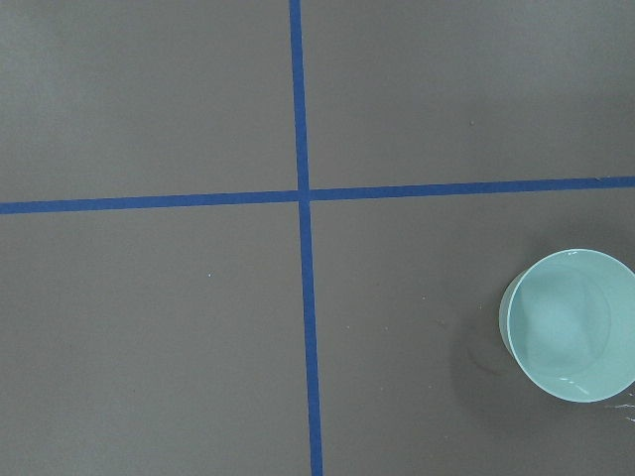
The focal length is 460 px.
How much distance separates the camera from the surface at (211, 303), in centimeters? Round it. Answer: ~41 cm
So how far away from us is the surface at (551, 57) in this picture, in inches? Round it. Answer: ~17 in
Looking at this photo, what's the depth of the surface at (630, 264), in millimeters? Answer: ~422 mm
